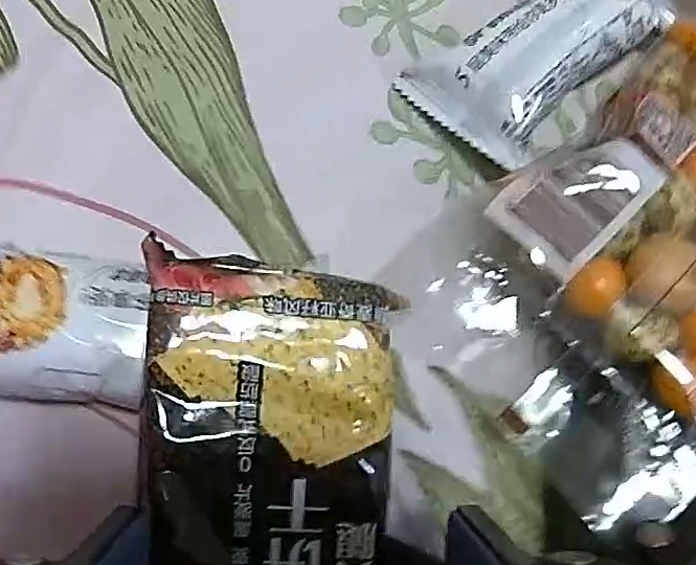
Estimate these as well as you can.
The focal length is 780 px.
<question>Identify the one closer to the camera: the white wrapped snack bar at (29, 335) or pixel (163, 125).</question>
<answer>The white wrapped snack bar at (29, 335).</answer>
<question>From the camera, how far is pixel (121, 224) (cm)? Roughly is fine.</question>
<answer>20 cm.</answer>
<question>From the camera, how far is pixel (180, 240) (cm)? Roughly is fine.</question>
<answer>20 cm.</answer>
